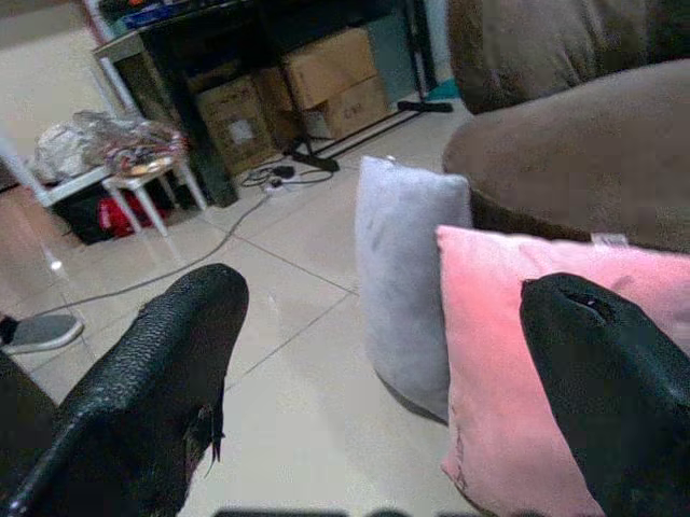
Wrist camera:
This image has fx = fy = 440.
the point at column 470, row 320 distance from viewpoint (centimetres):
50.4
the point at column 514, row 179-the point at column 328, row 443 closer to camera:
point at column 514, row 179
the point at column 309, row 416 range from camera (centimetres):
82.5
depth of the point at column 63, row 338 (centimetres):
127.6
nearer item, the point at column 438, row 494 vs the point at column 645, row 424:
point at column 645, row 424
